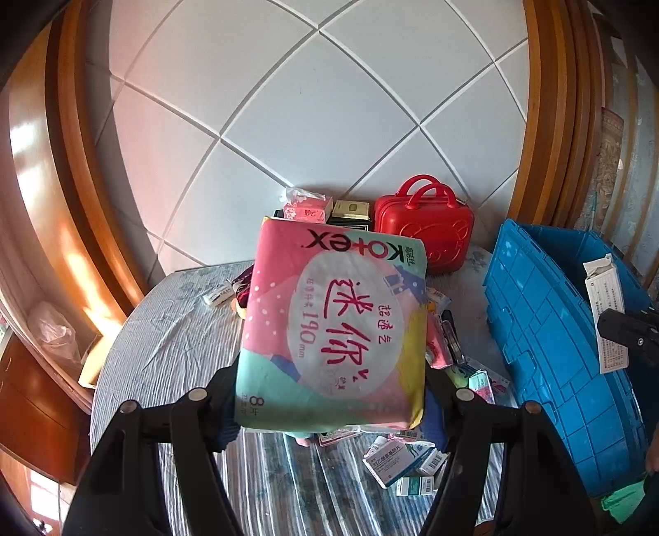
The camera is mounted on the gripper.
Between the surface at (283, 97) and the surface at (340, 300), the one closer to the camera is the surface at (340, 300).
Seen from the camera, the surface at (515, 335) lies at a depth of 41 cm.
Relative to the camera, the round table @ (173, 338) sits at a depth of 60 cm.
